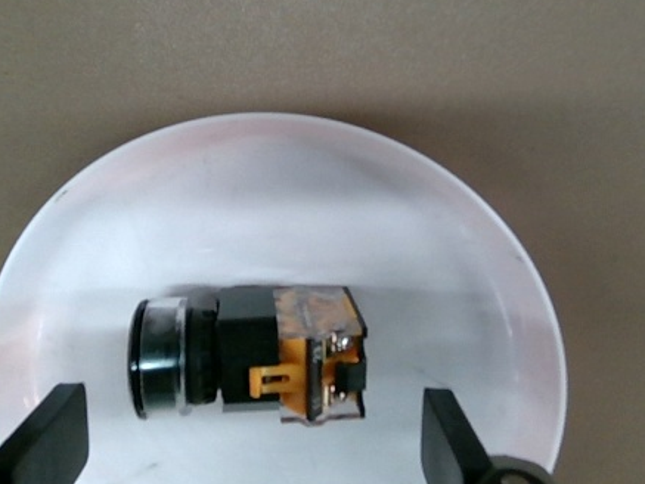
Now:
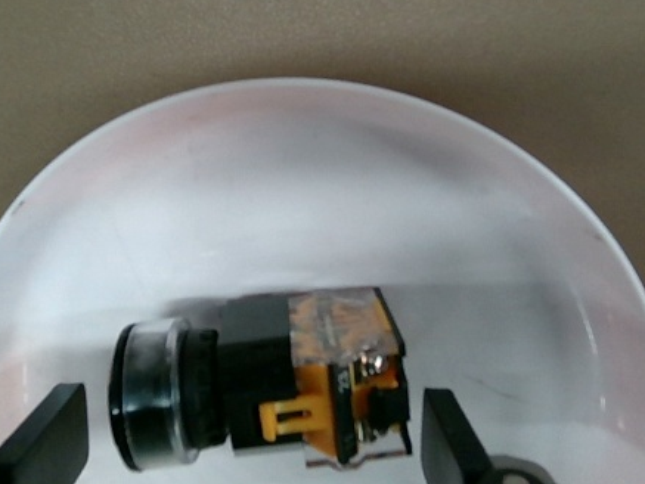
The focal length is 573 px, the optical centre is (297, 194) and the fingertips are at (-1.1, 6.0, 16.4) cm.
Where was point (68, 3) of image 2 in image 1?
[116, 32]
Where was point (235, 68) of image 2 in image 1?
[248, 99]
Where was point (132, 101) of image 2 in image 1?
[159, 117]
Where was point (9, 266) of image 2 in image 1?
[40, 246]
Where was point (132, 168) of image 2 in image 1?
[154, 172]
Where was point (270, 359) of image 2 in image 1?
[260, 333]
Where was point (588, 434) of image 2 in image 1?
[502, 416]
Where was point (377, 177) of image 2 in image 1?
[353, 198]
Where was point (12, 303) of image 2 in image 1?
[38, 278]
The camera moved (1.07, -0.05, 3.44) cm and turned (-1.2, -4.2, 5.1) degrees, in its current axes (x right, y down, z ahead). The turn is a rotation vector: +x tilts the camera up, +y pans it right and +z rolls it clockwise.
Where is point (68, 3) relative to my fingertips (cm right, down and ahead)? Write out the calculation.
Same point in image 1: (116, 32)
Lens distortion: small
Corrected for the turn = (116, 32) rotated by (1.2, 4.2, -5.1) degrees = (146, 37)
Parallax in x = 146 − 68 = 78 px
Pixels from centre = 146 − 297 = -151 px
Depth = (focal length × move right − pixels from centre × move ahead) / parallax = (573 × 1.07 − (-151) × 3.44) / 78 = (613.11 − (-519.44)) / 78 = 1132.55 / 78 = 14.5 cm
Right of the camera = (x − centre x) × depth / focal length = (68 − 297) × 14.5 / 573 = -5.8 cm
Down from the camera = (y − centre y) × depth / focal length = (3 − 194) × 14.5 / 573 = -4.8 cm
From the fingertips = (right, down, depth) − fingertips = (-5.8, -4.8, 14.5) − (-1.1, 6.0, 16.4) = (-4.7, -10.8, -1.9) cm
Between the fingers? no
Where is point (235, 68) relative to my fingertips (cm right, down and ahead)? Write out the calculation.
Same point in image 1: (248, 99)
Lens distortion: small
Corrected for the turn = (248, 99) rotated by (1.2, 4.2, -5.1) degrees = (281, 90)
Parallax in x = 281 − 235 = 46 px
Pixels from centre = 281 − 297 = -16 px
Depth = (focal length × move right − pixels from centre × move ahead) / parallax = (573 × 1.07 − (-16) × 3.44) / 46 = (613.11 − (-55.04)) / 46 = 668.15 / 46 = 14.5 cm
Right of the camera = (x − centre x) × depth / focal length = (235 − 297) × 14.5 / 573 = -1.6 cm
Down from the camera = (y − centre y) × depth / focal length = (68 − 194) × 14.5 / 573 = -3.2 cm
From the fingertips = (right, down, depth) − fingertips = (-1.6, -3.2, 14.5) − (-1.1, 6.0, 16.4) = (-0.5, -9.2, -1.9) cm
Between the fingers? no
